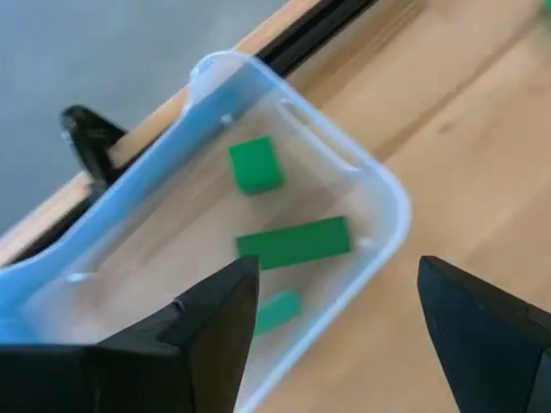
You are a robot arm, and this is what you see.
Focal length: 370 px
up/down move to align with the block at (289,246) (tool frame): Down by 0.052 m.
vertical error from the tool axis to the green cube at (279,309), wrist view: Down by 0.097 m.
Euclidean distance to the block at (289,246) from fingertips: 0.141 m.
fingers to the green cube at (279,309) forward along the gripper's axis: 0.121 m.
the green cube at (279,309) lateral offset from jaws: Left by 0.032 m.
